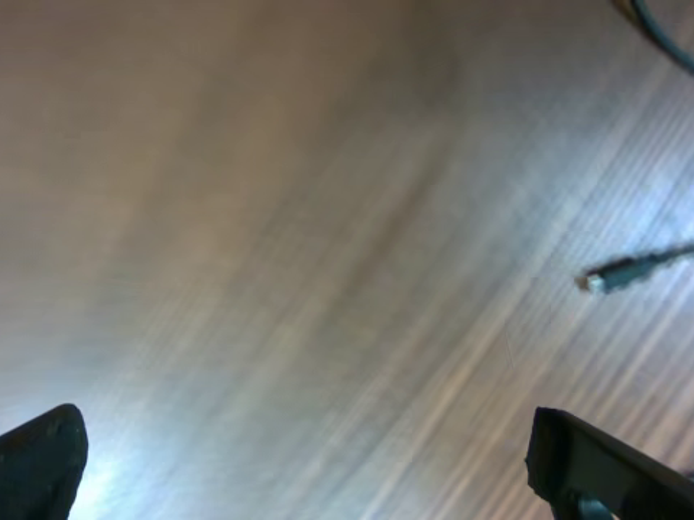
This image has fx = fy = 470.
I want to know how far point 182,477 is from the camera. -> About 227 mm.
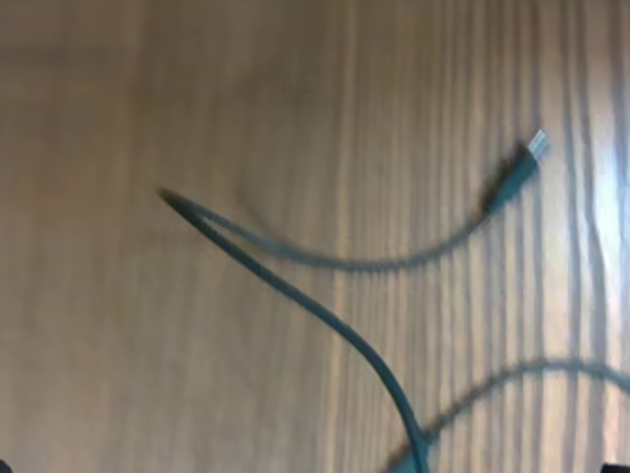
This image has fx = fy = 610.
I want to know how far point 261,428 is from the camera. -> About 316 mm.
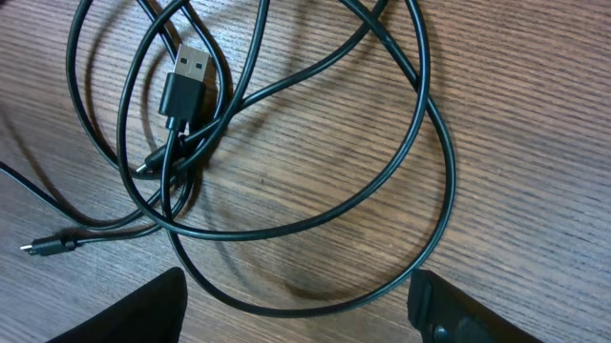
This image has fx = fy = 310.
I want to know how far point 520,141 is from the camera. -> About 111 mm.
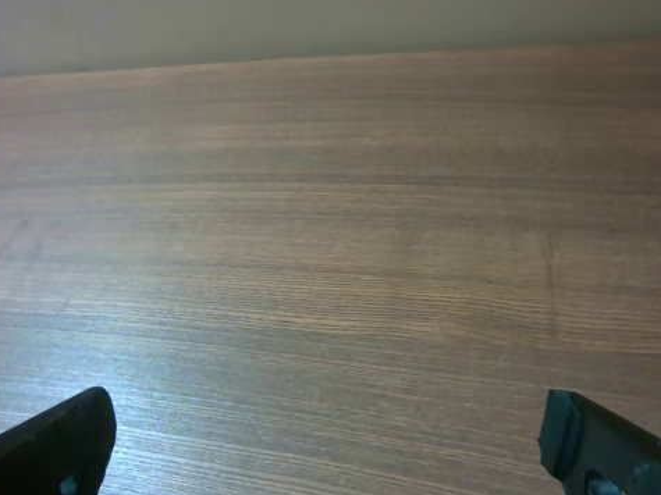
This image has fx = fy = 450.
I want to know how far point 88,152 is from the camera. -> About 508 mm.
